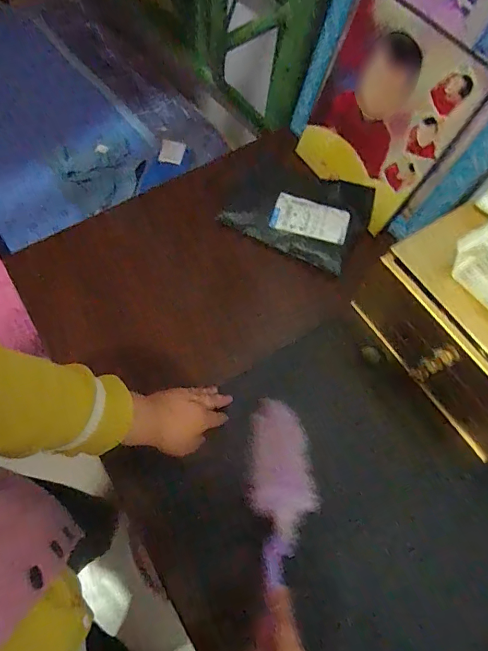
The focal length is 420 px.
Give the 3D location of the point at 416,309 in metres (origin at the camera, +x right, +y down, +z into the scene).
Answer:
(0.280, -0.029, 0.718)

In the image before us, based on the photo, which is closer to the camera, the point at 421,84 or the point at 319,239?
the point at 421,84

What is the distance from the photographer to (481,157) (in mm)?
611

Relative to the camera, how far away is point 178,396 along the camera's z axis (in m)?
0.54

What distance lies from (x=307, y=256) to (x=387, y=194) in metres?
0.16

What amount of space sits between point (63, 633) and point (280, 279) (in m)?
0.60

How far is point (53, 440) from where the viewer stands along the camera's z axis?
0.37m

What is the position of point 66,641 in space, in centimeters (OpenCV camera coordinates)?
(-14.8, 26.1, 34.0)

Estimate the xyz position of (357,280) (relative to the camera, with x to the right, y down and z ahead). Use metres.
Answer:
(0.191, -0.079, 0.739)

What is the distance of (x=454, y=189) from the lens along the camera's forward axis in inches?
25.68

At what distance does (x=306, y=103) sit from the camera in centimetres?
80.4

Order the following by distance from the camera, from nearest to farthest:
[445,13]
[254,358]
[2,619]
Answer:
[2,619] < [445,13] < [254,358]

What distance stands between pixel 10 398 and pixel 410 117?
66.0 centimetres

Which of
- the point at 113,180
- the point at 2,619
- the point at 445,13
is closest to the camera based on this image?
the point at 2,619

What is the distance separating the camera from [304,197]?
78.7 cm

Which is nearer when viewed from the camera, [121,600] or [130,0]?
[130,0]

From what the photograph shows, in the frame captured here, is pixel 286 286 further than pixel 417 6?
Yes

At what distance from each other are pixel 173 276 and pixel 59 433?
1.574ft

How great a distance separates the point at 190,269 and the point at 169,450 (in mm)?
399

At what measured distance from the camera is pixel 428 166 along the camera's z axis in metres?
0.66

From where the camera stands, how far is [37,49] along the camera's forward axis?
1090 mm

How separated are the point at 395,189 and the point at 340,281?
0.568 feet

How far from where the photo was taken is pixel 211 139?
1151mm
